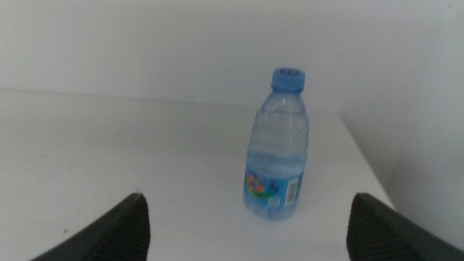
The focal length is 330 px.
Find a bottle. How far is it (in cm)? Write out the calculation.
Position in the image: (279, 156)
Endpoints: (250, 137), (308, 149)
Size in pixels = sqrt((308 - 250)^2 + (149 - 137)^2) = 59 px
Actual size: about 6.1 cm
Distance = focal length * actual size / size in pixels = 330 * 6.1 / 59 = 34.1 cm
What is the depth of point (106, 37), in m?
0.590
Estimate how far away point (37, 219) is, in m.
0.351
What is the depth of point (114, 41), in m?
0.594
